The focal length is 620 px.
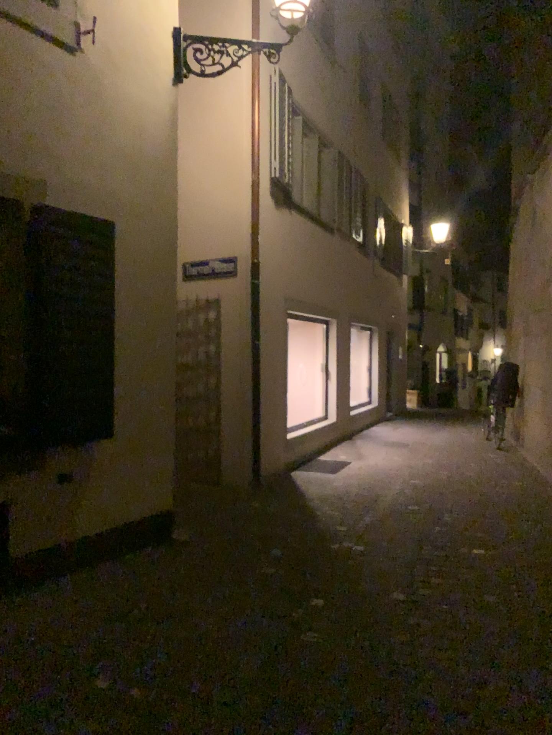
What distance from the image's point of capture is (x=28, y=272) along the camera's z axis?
3.88 m

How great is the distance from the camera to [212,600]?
149 inches

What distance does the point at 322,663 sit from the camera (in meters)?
3.09

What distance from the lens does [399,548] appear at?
15.7 ft

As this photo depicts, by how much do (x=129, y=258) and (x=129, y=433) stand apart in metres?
1.32

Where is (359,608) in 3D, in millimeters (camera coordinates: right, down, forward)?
(505, 1490, 3682)

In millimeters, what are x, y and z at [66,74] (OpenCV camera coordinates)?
(-1368, -1870, 4043)

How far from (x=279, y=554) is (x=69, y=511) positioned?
1.55m

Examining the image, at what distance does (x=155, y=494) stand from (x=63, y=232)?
216 centimetres

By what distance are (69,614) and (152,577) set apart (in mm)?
680

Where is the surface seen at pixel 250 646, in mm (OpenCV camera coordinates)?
(-131, 1521, 3268)

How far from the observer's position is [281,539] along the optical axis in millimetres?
4918

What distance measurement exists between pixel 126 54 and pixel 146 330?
206 cm

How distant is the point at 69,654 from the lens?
310 centimetres

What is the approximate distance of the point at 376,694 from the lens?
2.79 metres

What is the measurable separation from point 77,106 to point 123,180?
0.60 m

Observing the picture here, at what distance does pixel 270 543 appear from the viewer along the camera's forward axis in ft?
15.9

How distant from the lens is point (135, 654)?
3.12 m
